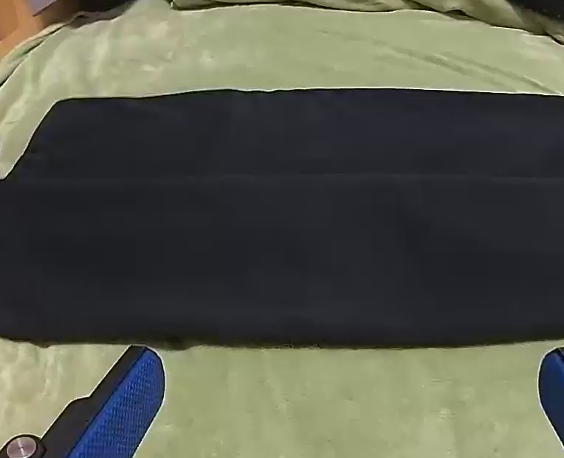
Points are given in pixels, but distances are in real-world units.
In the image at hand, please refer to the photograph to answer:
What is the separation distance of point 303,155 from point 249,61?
0.245 m

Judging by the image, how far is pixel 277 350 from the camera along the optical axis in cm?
27.2

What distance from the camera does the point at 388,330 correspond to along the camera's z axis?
0.269 m

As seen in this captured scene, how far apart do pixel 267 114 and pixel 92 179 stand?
0.191 metres

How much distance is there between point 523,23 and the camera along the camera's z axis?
0.675m

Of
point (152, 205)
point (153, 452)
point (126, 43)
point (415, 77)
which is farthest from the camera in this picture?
point (126, 43)

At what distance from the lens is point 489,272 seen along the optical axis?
0.929 ft

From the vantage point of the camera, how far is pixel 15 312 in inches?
11.38

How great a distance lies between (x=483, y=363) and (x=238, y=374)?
150mm

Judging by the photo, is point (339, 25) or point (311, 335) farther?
point (339, 25)

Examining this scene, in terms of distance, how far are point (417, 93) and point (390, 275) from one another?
27.4cm

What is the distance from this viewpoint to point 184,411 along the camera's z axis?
245mm

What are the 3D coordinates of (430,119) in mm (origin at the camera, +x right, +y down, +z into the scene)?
(151, -115, 443)

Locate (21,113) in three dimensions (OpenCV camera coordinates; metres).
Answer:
(-0.361, -0.151, 0.533)

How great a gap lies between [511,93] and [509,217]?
25.2 centimetres

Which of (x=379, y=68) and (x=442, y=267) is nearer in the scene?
(x=442, y=267)

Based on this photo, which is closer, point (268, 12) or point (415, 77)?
point (415, 77)

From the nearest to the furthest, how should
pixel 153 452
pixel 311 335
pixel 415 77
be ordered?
pixel 153 452
pixel 311 335
pixel 415 77

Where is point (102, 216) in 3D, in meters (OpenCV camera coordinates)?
(-0.142, -0.009, 0.339)

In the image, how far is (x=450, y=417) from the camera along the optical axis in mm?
231

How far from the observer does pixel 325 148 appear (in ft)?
1.370

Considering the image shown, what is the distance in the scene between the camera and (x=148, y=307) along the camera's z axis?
0.946 feet

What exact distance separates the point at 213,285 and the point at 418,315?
0.133 metres
